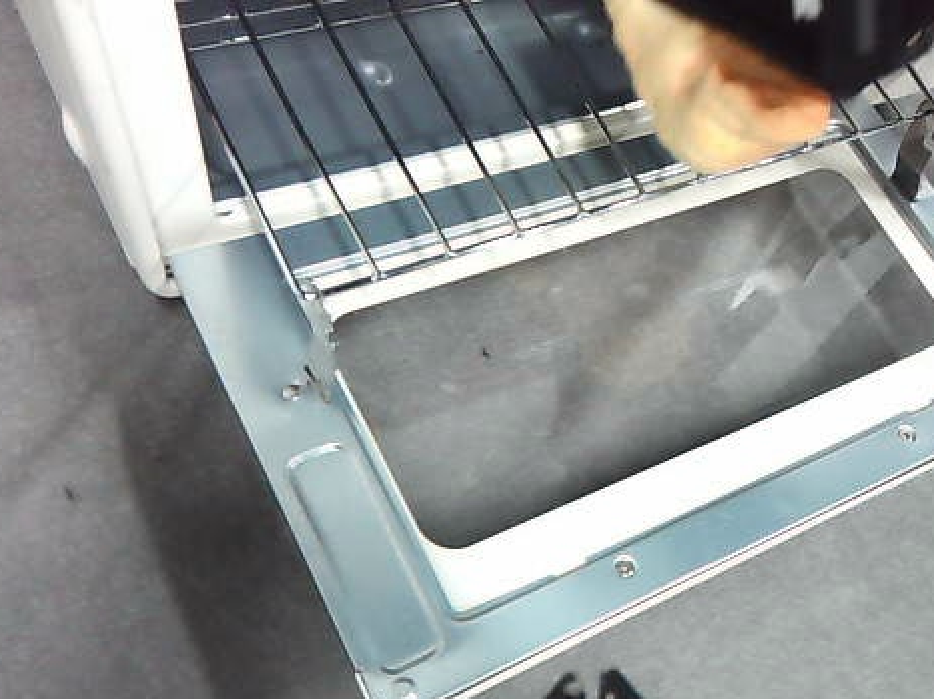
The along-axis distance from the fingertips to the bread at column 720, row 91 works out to 6.6 inches.
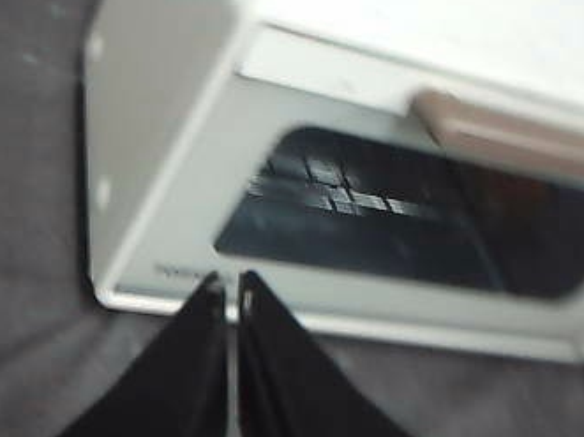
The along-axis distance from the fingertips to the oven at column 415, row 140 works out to 7.7 inches.
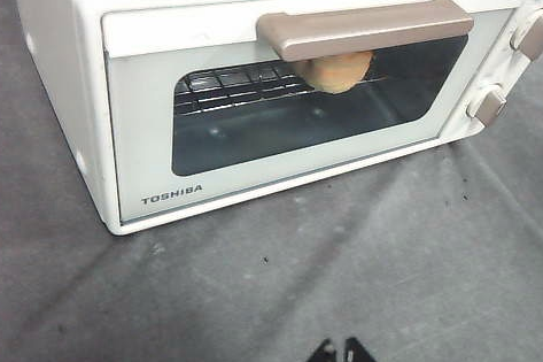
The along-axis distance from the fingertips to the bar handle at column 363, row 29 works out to 7.3 inches.
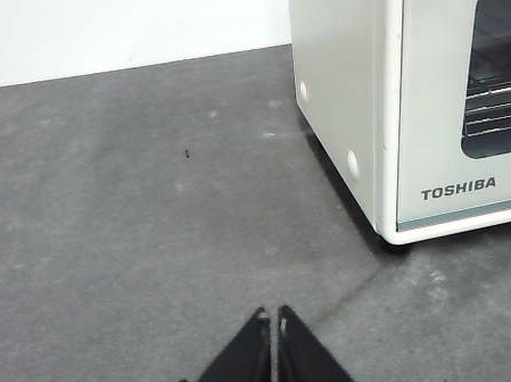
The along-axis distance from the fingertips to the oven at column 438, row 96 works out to 5.0 inches.
